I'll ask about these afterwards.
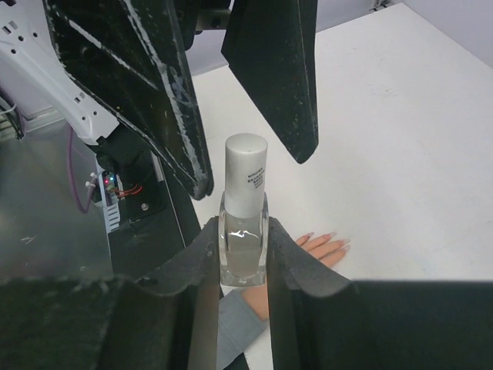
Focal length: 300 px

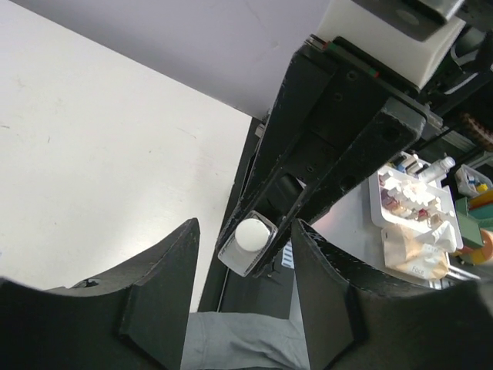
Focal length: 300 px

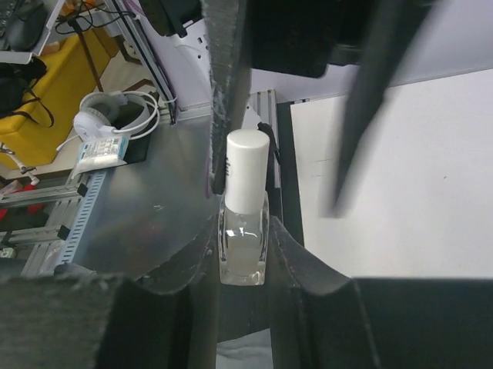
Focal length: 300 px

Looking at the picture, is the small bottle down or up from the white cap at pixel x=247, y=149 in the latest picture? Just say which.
Down
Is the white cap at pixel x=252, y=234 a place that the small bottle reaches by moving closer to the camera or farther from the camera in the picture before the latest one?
Closer
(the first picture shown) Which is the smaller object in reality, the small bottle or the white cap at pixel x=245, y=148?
The white cap
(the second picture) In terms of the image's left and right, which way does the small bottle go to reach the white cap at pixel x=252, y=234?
Left
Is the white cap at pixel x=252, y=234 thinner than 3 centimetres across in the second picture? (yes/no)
Yes
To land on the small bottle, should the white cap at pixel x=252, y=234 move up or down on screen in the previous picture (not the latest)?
Up
